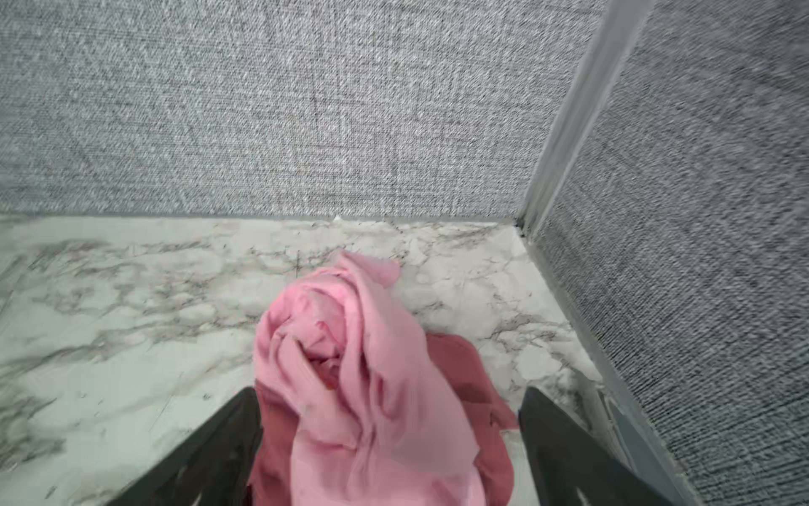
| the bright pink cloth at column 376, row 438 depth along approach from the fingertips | 4.7 centimeters |
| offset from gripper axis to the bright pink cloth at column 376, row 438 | 0.9 centimeters left, then 9.7 centimeters down |
